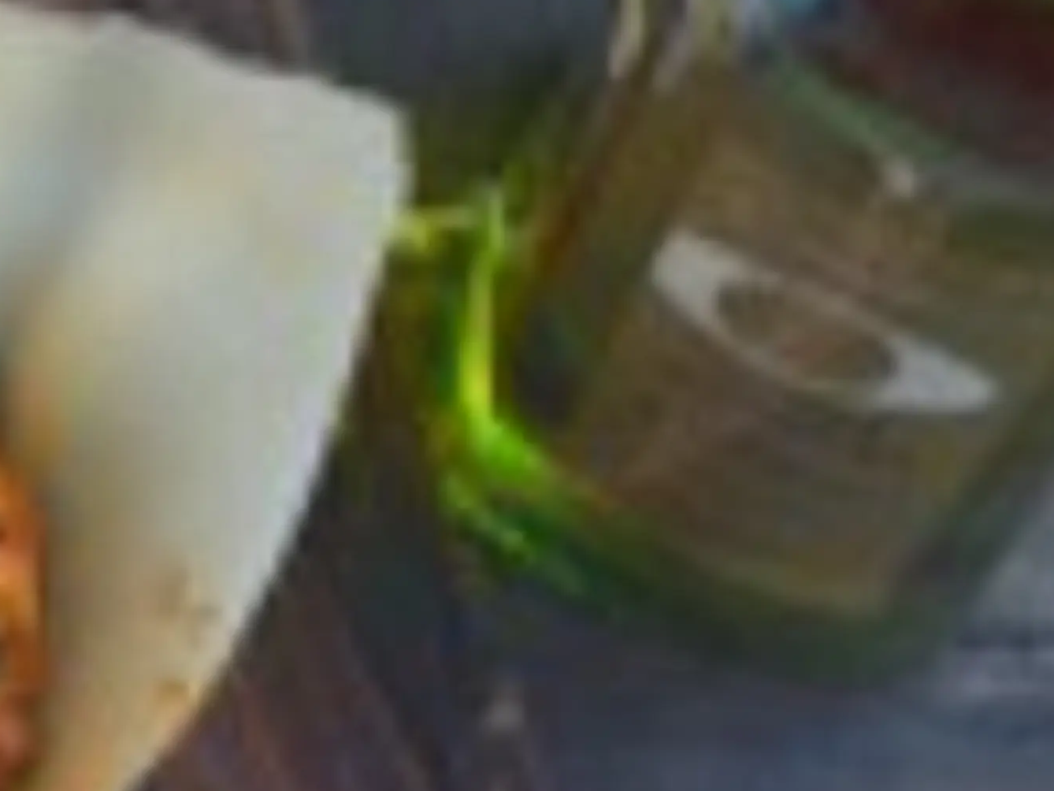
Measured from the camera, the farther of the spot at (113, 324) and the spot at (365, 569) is the spot at (365, 569).
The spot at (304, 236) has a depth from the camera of 79.4 cm.
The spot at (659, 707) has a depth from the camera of 96.7 cm.
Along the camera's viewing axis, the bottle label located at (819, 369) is 89.7 cm out.
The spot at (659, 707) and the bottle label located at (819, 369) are 7.8 cm apart.
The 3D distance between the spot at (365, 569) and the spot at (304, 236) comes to 14.7 cm.
